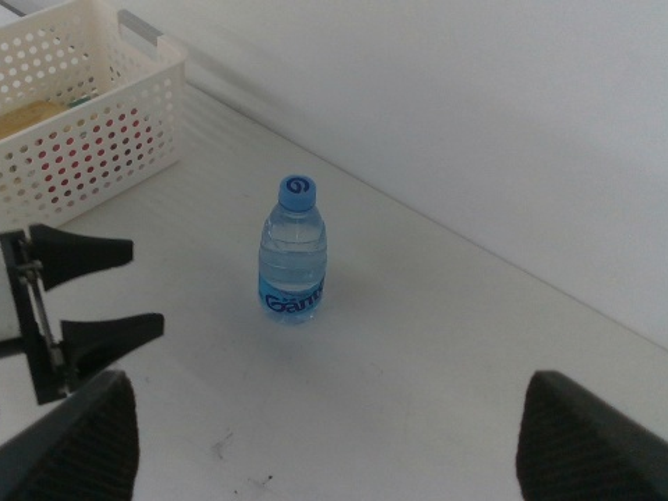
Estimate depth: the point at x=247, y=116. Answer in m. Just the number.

0.846

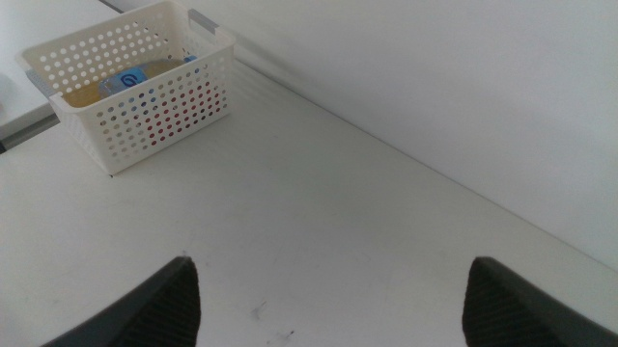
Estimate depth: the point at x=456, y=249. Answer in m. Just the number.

0.617

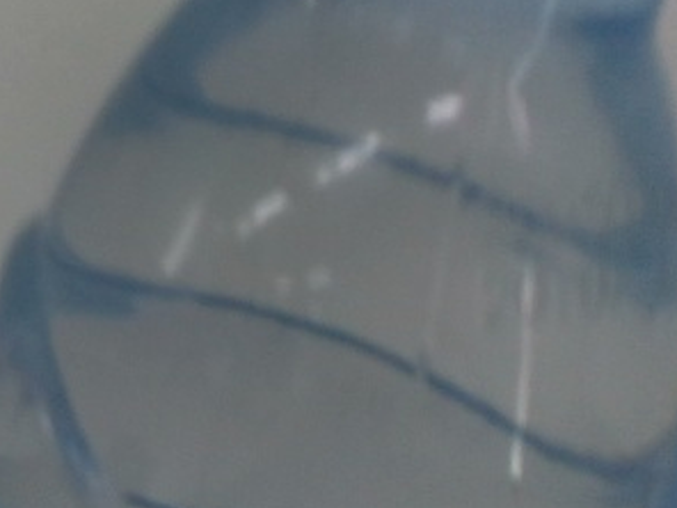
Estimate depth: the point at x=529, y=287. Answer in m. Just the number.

0.353

